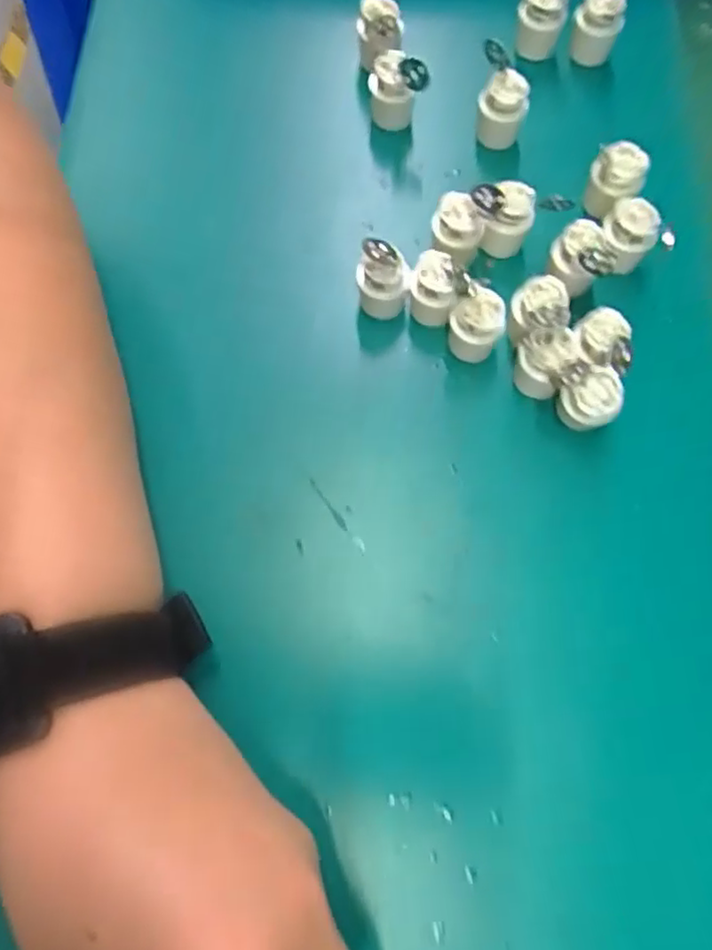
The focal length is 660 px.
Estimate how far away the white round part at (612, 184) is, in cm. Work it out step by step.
Endpoints: (623, 140), (601, 219)
Physical size ≈ 3.6 cm
Size in the image = √((623 - 601)² + (219 - 140)²) = 82 px
Depth = focal length · physical size / size in the image = 660 · 3.6 / 82 = 29.0 cm
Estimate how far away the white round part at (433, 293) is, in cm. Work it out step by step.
Endpoints: (432, 248), (430, 328)
Physical size ≈ 3.3 cm
Size in the image = √((432 - 430)² + (328 - 248)²) = 80 px
Depth = focal length · physical size / size in the image = 660 · 3.3 / 80 = 27.2 cm
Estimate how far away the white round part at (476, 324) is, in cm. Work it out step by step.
Endpoints: (475, 283), (475, 364)
Physical size ≈ 3.3 cm
Size in the image = 364 - 283 = 81 px
Depth = focal length · physical size / size in the image = 660 · 3.3 / 81 = 26.9 cm
